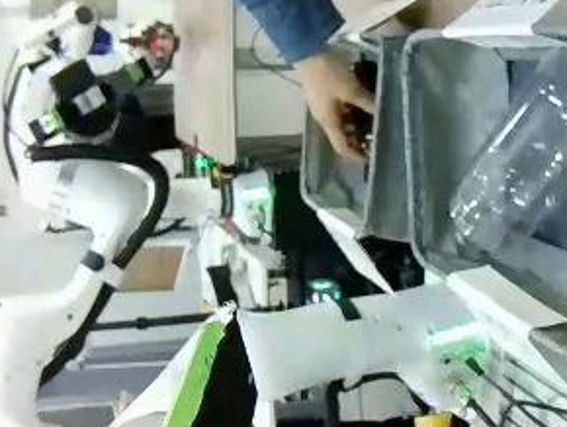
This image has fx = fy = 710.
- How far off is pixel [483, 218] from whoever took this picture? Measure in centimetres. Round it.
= 62
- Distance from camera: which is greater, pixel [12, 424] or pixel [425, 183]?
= pixel [12, 424]
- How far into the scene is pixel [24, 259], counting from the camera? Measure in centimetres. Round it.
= 550
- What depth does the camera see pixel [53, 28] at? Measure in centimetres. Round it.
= 83
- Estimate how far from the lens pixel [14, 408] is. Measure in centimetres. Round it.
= 83
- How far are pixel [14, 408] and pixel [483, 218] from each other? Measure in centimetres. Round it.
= 61
